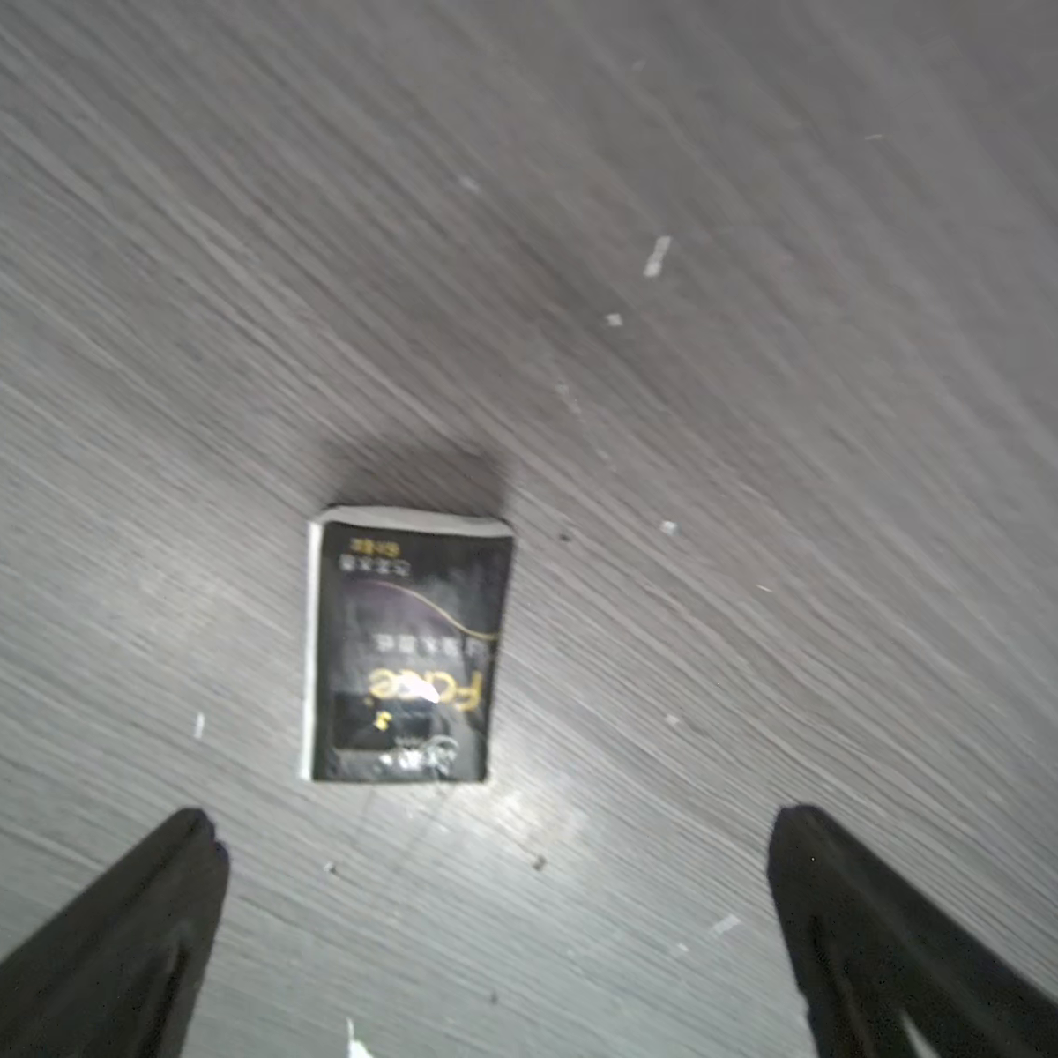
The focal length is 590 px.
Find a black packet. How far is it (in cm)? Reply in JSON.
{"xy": [409, 650], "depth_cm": 13.8}
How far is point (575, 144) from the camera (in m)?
0.14
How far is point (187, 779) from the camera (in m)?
0.16
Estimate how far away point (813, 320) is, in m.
0.16
